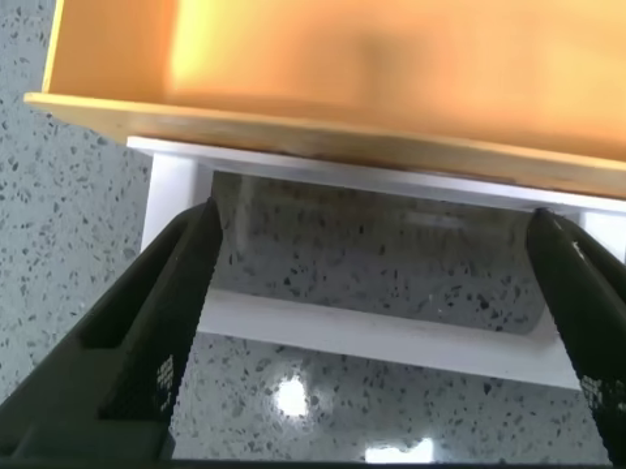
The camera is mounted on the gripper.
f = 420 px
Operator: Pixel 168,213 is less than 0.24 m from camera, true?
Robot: yes
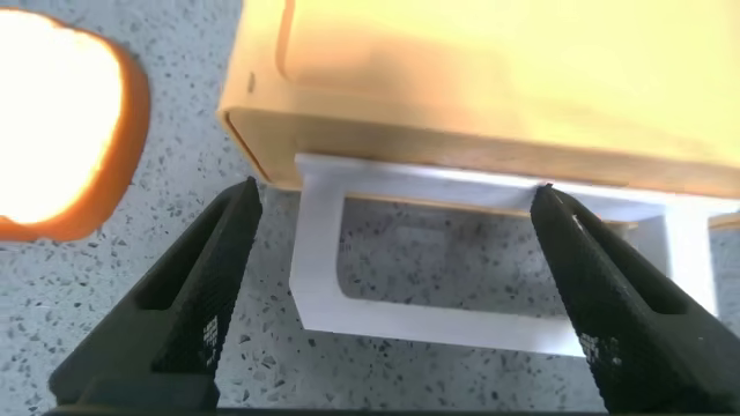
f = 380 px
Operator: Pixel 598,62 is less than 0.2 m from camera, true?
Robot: yes
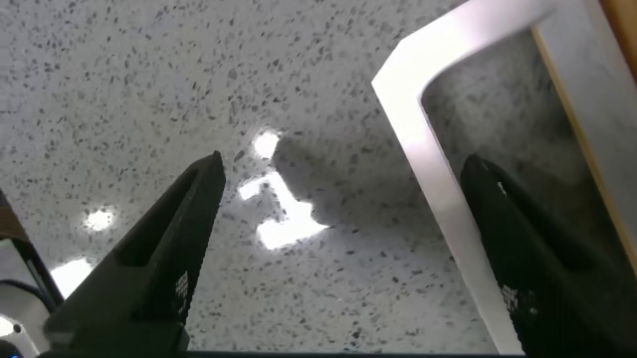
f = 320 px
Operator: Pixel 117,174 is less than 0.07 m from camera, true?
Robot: no
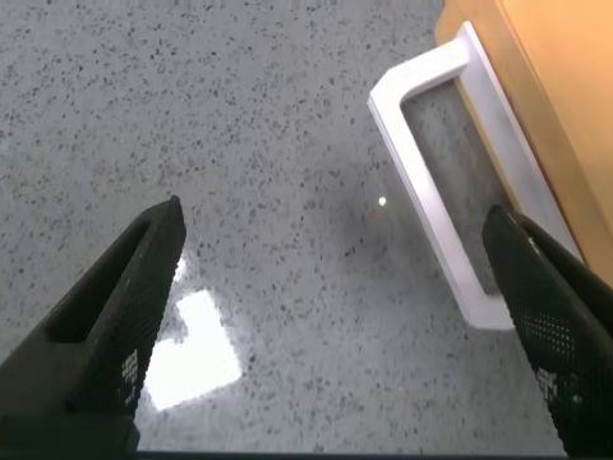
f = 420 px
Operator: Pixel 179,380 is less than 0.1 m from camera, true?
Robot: no
